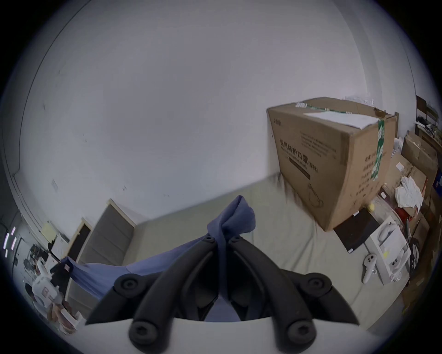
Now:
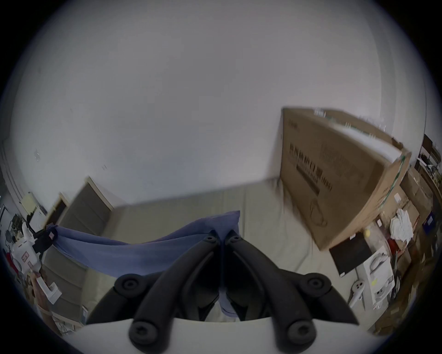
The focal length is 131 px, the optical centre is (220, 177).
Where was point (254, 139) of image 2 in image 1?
[248, 143]
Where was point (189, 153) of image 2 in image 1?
[196, 166]
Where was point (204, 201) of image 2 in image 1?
[215, 205]
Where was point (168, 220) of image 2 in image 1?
[187, 226]
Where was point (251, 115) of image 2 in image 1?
[240, 123]
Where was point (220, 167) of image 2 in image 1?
[224, 174]
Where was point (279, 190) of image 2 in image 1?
[281, 183]
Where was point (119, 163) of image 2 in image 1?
[137, 185]
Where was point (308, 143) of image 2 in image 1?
[292, 136]
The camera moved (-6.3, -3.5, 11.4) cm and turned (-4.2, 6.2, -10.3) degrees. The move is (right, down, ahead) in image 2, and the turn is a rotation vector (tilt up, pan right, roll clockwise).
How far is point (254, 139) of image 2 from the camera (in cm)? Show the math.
Match in image 1: (248, 143)
Lens distortion: small
Corrected for the turn = (248, 143) rotated by (4.2, -6.2, 10.3) degrees = (240, 138)
Shift in x = 240 - 254 = -14 px
Pixels from centre = 240 - 220 = 20 px
Depth = (focal length * move right - pixels from centre * move ahead) / shift = (131 * (-6.3) - 20 * 11.4) / (-14) = (-825.3 - 228) / (-14) = -1053.3 / (-14) = 75.2 cm
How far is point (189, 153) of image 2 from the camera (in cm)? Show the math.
Match in image 1: (196, 166)
Lens distortion: small
Corrected for the turn = (196, 166) rotated by (4.2, -6.2, 10.3) degrees = (184, 150)
Shift in x = 184 - 189 = -5 px, too small to triangulate
Estimated depth: about 76.2 cm
